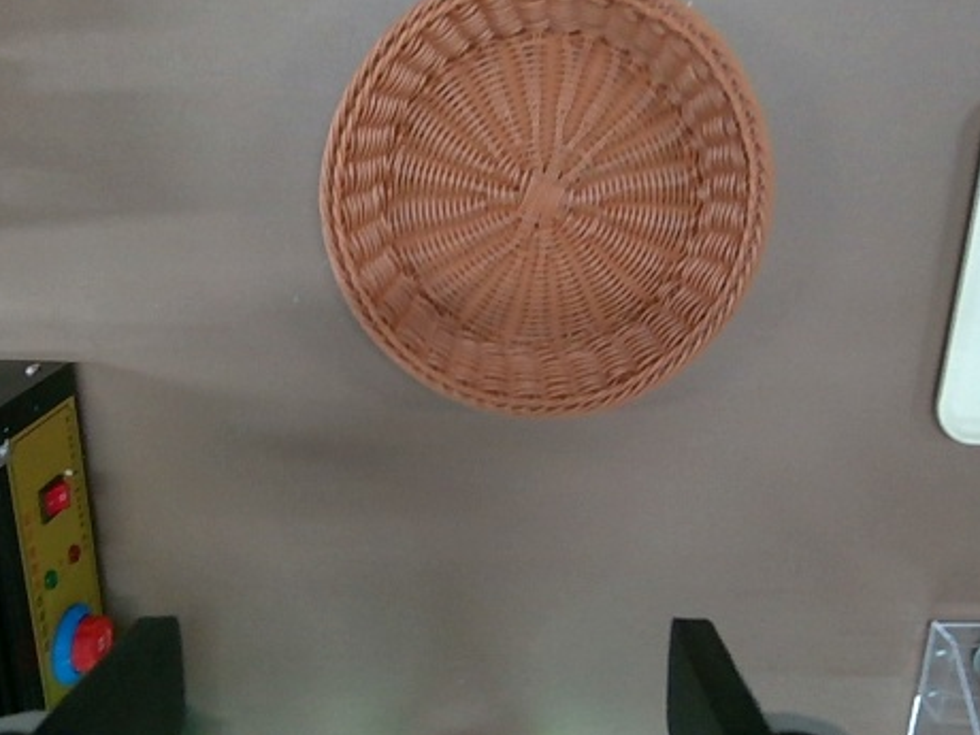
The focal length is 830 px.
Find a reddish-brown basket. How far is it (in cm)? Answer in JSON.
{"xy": [546, 165], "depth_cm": 57.2}
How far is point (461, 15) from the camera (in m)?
0.515
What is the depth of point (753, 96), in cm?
51.4
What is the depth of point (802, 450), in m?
0.652
